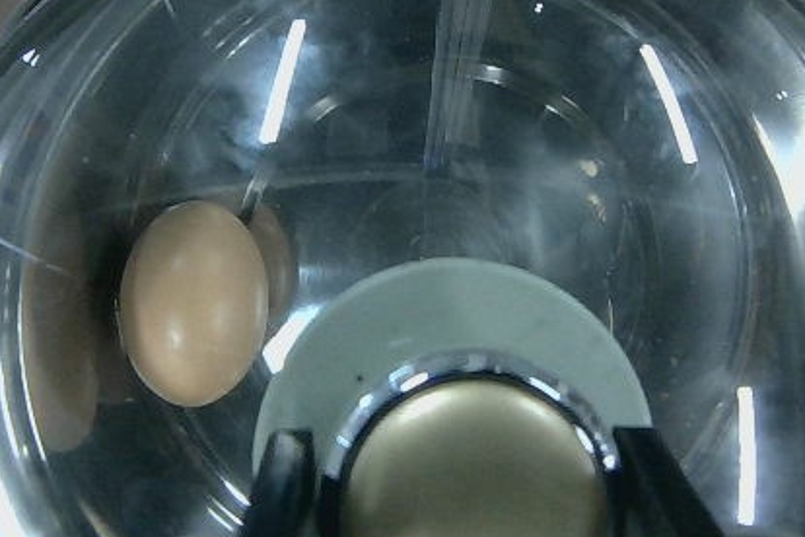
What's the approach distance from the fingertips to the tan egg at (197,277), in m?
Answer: 0.094 meters
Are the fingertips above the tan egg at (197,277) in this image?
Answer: no
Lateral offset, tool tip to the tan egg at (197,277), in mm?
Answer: left: 67 millimeters
